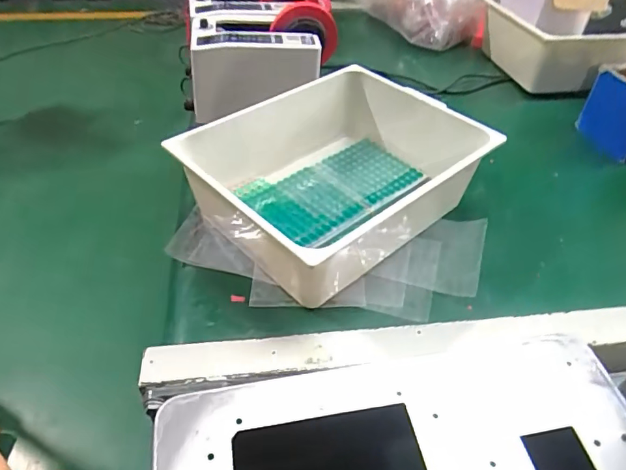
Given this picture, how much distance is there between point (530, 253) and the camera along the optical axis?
646 millimetres

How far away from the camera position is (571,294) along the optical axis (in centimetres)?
63.5

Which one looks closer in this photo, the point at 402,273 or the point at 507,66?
the point at 402,273

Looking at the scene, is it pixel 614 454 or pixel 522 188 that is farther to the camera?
pixel 522 188

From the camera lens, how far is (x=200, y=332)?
545mm

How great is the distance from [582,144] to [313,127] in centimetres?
47.9

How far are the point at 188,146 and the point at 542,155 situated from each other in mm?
565

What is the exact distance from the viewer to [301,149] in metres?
0.778

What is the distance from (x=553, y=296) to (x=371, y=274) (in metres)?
0.239

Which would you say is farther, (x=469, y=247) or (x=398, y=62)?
(x=398, y=62)

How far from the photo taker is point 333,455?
0.424 metres

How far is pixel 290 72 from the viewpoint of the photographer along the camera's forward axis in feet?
2.691

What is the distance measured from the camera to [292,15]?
2.865 feet

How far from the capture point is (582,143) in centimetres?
84.7

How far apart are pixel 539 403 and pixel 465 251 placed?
0.288 metres

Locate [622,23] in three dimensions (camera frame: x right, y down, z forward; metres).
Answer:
(0.695, -0.476, 1.087)

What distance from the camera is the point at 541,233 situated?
675 mm

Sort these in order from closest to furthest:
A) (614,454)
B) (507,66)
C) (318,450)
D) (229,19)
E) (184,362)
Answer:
(614,454)
(318,450)
(184,362)
(229,19)
(507,66)

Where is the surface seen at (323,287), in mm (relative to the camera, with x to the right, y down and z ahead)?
(12, 63, 574)

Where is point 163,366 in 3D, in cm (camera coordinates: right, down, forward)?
(-15.8, 13.9, 51.3)

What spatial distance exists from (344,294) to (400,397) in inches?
9.23

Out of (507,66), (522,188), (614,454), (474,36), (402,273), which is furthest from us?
(474,36)

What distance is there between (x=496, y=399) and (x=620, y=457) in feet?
0.286
